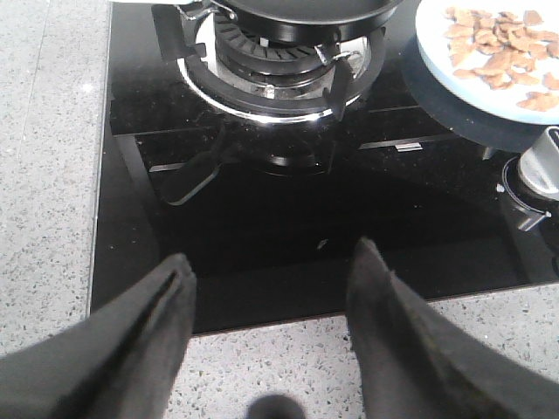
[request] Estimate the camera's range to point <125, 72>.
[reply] 36.6 cm
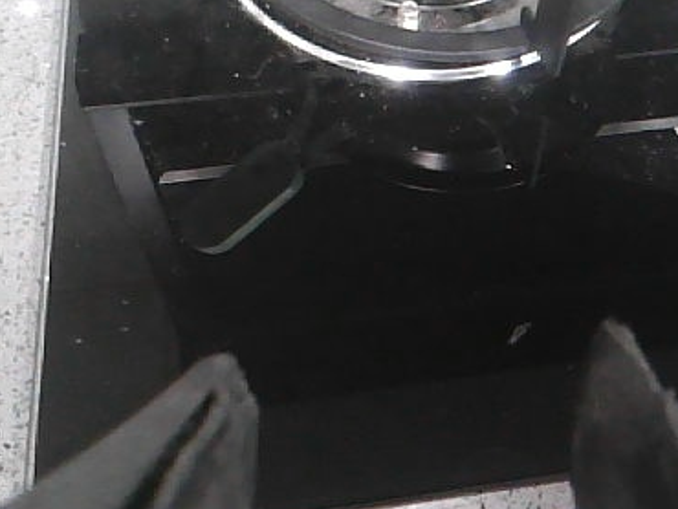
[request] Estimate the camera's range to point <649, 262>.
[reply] 29.3 cm
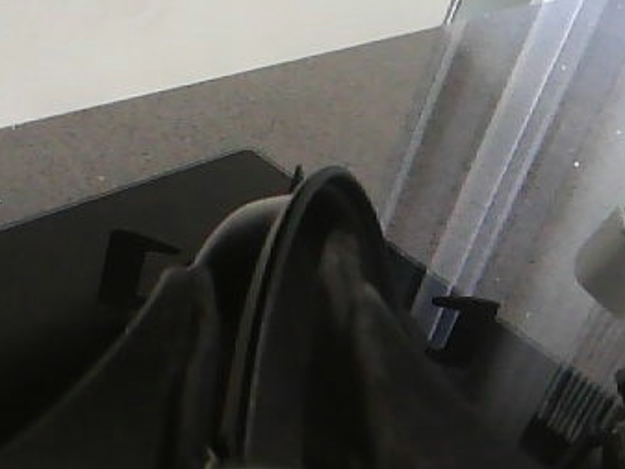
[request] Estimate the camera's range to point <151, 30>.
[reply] 69.9 cm
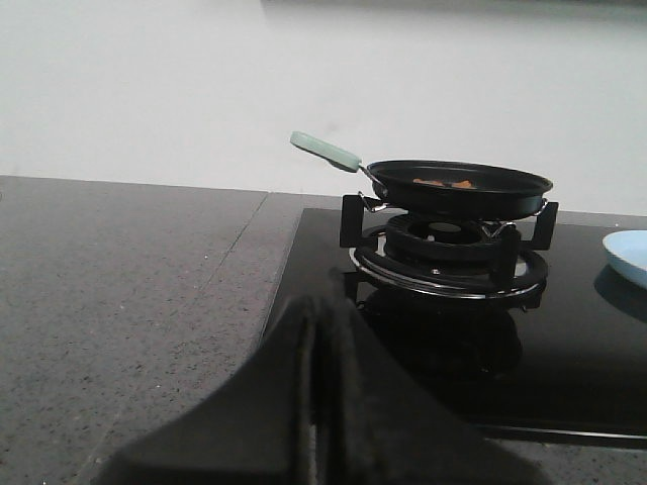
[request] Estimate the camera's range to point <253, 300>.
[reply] 38.7 cm
